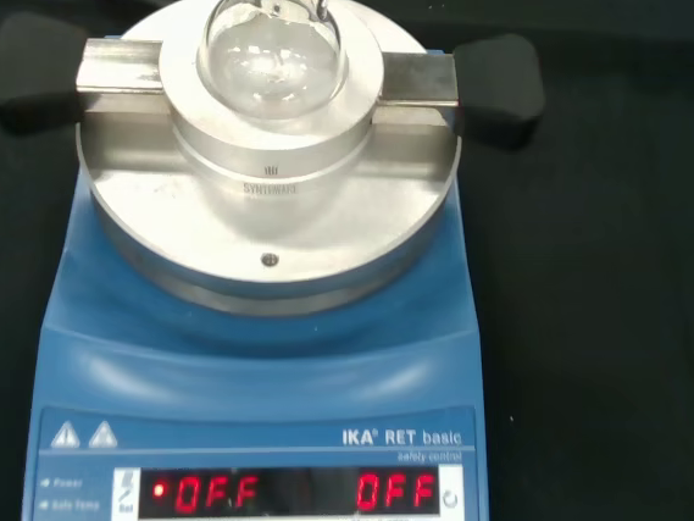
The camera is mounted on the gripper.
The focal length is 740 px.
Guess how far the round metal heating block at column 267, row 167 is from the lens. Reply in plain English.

The depth is 25.3cm.

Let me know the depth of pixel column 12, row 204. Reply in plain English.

36.0cm, roughly.

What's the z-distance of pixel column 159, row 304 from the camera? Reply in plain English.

I'd say 27.5cm.

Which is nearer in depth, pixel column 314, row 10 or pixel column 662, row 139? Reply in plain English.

Pixel column 314, row 10, it seems.

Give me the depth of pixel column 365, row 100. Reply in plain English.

Approximately 25.5cm.

